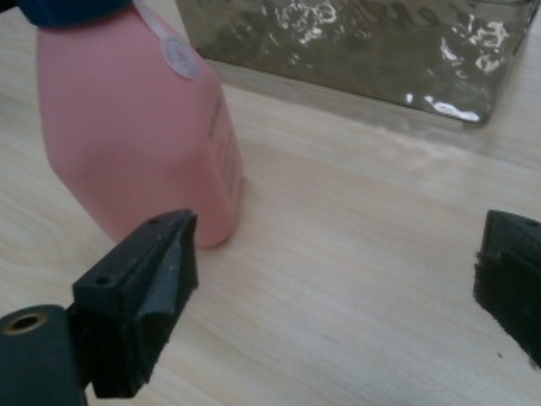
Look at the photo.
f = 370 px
Question: Okay, the point at 283,195 versus the point at 183,334: which one's closer to the camera?
Answer: the point at 183,334

Question: Judging by depth only, is the point at 83,230 nearer to the viewer than the point at 316,105?
Answer: yep

Question: Is the point at 323,166 more than 4 inches from where the picture was taken?
Answer: yep

Question: What's the as-the-crow-flies distance from the point at 316,105 to the point at 83,230?
Answer: 6.8 inches

Question: Where along the depth axis is the point at 453,320, counting from the camera?
Answer: 6.0 inches

